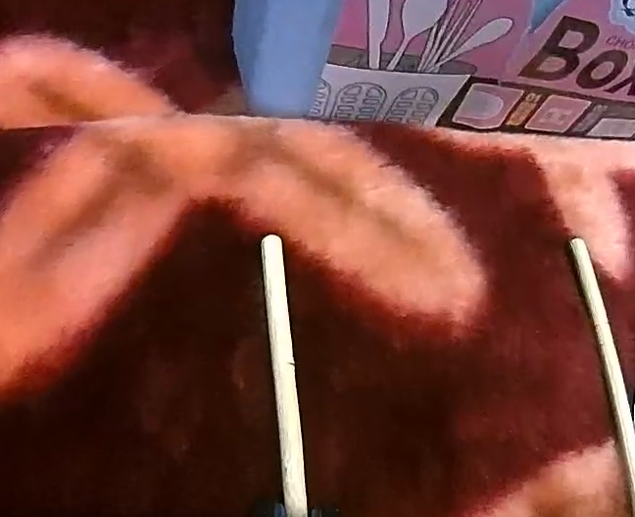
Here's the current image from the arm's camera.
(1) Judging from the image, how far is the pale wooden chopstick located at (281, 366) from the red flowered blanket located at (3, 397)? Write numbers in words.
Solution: Sixty-one millimetres.
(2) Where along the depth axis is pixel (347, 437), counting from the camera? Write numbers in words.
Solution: One hundred twenty-six millimetres.
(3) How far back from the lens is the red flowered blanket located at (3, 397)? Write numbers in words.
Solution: One hundred thirteen millimetres.
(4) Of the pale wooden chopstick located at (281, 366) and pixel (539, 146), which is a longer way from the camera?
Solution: Pixel (539, 146).
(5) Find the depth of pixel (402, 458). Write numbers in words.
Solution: One hundred twenty-seven millimetres.
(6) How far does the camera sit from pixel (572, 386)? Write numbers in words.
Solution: One hundred forty-five millimetres.
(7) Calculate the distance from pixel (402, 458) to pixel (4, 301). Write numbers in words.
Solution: Ninety-six millimetres.
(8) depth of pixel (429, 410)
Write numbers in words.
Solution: One hundred thirty-three millimetres.
